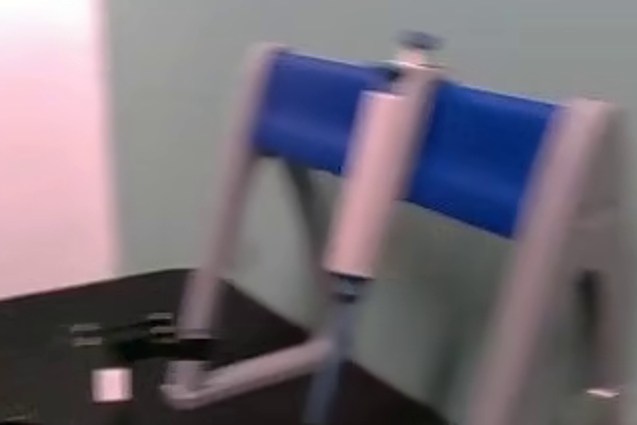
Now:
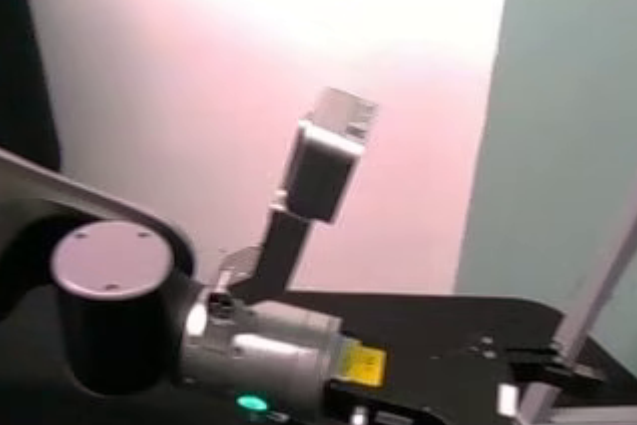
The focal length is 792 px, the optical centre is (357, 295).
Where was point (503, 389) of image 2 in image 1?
[102, 375]
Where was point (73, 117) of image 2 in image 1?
out of view
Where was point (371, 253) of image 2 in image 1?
[13, 253]
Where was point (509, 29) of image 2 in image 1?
out of view
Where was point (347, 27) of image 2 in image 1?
out of view
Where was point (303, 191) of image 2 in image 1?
out of view
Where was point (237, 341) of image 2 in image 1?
out of view
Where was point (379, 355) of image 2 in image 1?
out of view
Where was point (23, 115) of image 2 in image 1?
out of view
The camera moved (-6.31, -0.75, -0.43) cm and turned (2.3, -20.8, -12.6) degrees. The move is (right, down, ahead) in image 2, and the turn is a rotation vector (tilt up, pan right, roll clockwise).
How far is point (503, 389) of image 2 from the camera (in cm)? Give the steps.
Same point in image 1: (102, 375)
Lens distortion: small
With the camera's turn undone = (102, 375) rotated by (-2.3, 20.8, 12.6) degrees = (381, 378)
Disparity in x = 381 - 503 = -122 px
Pixels from centre = 381 - 357 = 24 px
Depth = (focal length * move right - pixels from centre * move ahead) / disparity = (792 * (-6.31) - 24 * (-0.43)) / (-122) = (-4997.52 - (-10.32)) / (-122) = -4987.2 / (-122) = 40.9 cm
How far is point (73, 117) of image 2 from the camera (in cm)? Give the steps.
Same point in image 1: out of view, so can't triangulate
Estimated depth ~ 100.4 cm
